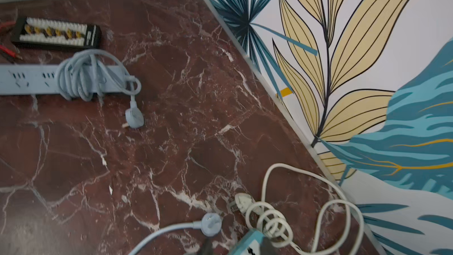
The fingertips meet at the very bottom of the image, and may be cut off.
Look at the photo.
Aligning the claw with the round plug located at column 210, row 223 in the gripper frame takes 1.8 in to the left and 7.3 in down.
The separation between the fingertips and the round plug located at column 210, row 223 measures 10.1 in.
